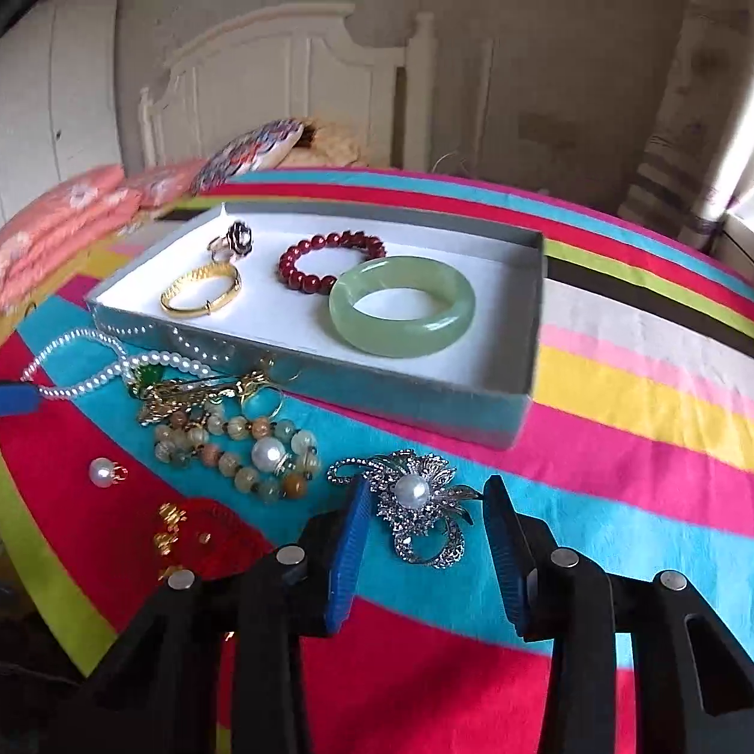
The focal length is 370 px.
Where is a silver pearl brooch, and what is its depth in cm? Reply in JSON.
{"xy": [414, 491], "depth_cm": 12.8}
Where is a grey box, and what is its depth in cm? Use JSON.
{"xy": [470, 391], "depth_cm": 13.3}
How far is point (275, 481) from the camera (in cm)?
13.0
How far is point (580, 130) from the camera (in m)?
0.790
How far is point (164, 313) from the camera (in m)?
0.207
